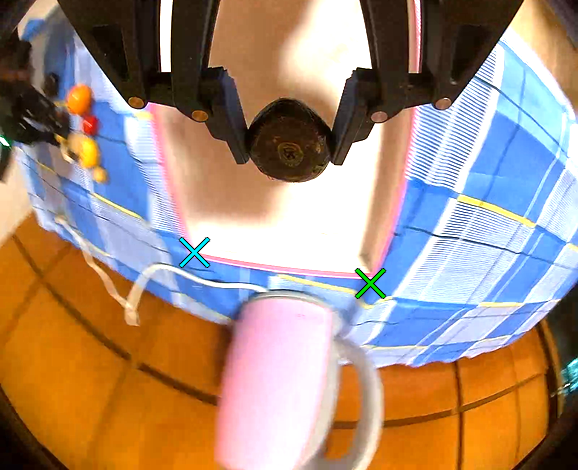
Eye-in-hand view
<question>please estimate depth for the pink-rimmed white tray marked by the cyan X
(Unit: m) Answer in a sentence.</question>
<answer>The range from the camera to the pink-rimmed white tray marked by the cyan X is 0.21 m.</answer>
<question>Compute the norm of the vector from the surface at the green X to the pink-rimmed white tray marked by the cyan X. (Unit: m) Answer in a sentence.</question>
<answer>distance from the surface at the green X to the pink-rimmed white tray marked by the cyan X is roughly 0.19 m</answer>
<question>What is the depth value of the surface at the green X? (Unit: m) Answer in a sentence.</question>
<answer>In camera coordinates, the surface at the green X has a depth of 0.23 m.</answer>
